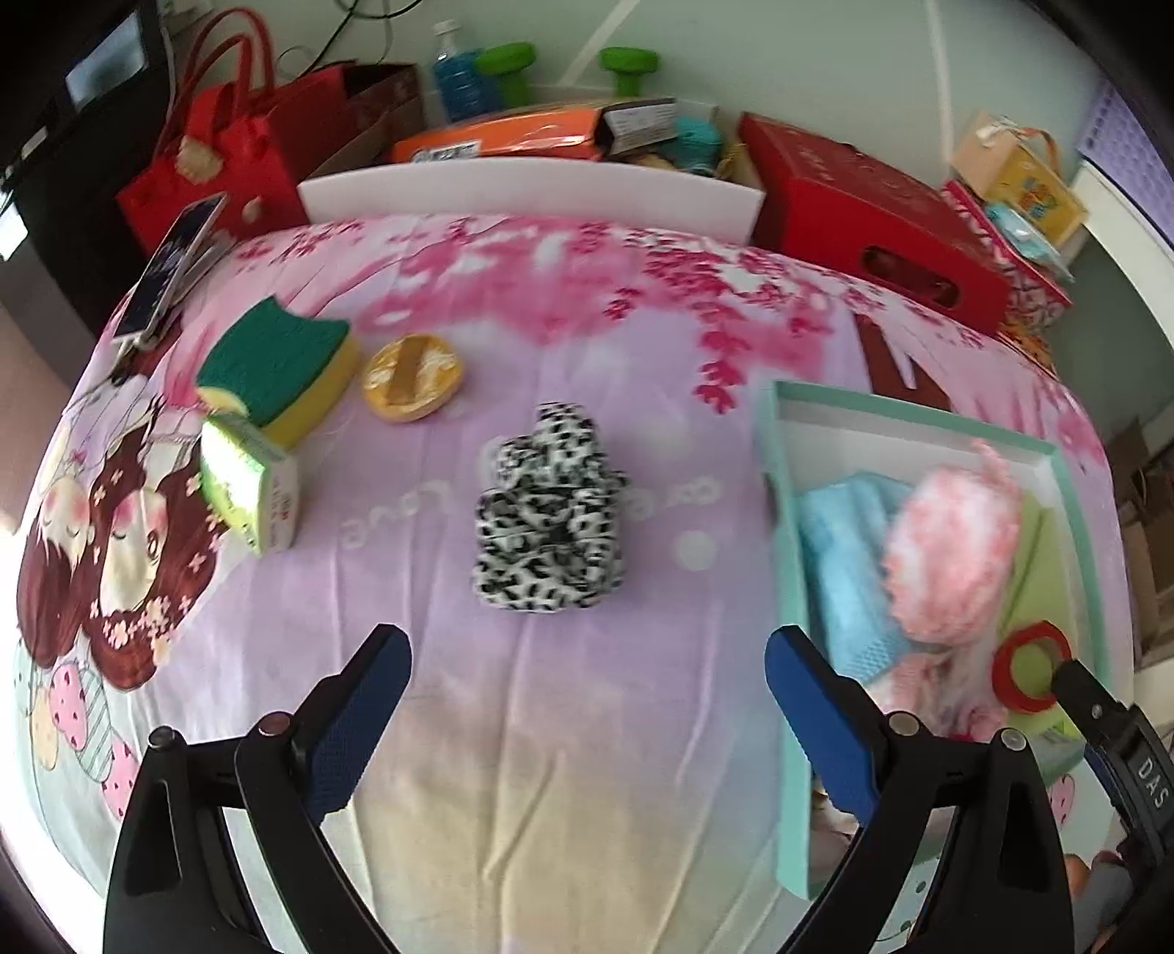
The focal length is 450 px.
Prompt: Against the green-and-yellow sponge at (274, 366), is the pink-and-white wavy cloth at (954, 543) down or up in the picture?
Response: down

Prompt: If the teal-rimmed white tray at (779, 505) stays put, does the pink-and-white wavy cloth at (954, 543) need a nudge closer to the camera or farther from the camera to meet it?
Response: farther

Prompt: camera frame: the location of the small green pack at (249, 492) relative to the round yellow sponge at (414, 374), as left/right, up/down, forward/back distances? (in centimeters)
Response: left: 5.7 cm, down: 5.8 cm, back: 5.3 cm

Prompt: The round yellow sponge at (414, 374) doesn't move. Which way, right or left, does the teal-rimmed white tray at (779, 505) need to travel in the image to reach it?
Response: left

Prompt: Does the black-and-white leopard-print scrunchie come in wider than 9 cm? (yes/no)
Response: no

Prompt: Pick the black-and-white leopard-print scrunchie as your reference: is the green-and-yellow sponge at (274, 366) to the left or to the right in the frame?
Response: left

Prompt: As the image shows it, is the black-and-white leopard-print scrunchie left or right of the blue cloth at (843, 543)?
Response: left

